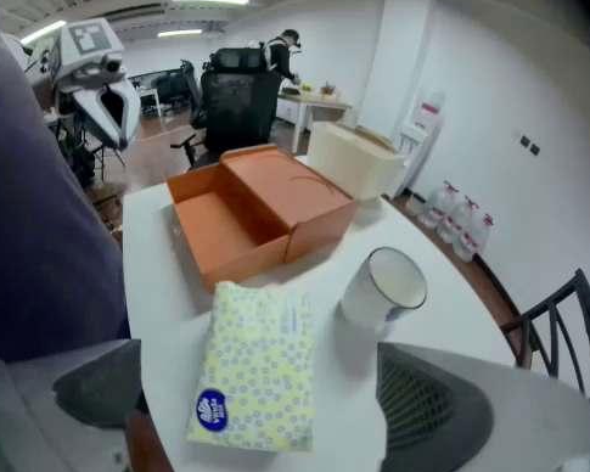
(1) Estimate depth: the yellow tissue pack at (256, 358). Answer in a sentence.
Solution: The camera is 4.3 inches from the yellow tissue pack at (256, 358).
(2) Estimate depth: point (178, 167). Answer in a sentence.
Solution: The camera is 68.1 inches from point (178, 167).
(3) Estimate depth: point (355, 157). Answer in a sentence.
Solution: The camera is 14.2 inches from point (355, 157).
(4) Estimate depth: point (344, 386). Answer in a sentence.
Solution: The camera is 6.6 inches from point (344, 386).
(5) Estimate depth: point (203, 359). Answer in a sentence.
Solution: The camera is 4.0 inches from point (203, 359).
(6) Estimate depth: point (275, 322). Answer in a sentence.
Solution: The camera is 5.1 inches from point (275, 322).
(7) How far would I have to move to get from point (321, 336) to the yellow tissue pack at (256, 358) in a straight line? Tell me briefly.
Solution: Close to 4.7 inches.
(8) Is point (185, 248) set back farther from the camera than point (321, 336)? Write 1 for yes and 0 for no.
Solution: 1
